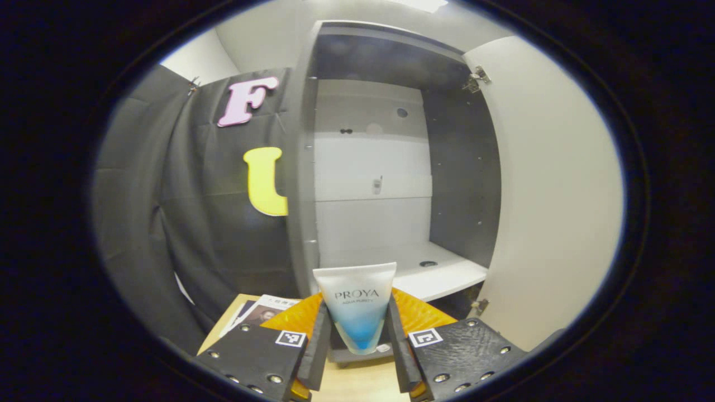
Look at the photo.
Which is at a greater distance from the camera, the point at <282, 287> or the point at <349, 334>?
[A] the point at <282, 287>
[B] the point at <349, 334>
[A]
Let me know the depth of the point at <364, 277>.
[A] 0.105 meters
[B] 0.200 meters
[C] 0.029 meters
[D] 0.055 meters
[A]
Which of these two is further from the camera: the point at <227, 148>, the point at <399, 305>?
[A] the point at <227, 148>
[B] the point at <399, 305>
[A]
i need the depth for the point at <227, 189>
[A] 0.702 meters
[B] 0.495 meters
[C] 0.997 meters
[B]
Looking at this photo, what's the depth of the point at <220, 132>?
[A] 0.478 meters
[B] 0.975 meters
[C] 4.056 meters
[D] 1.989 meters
[A]
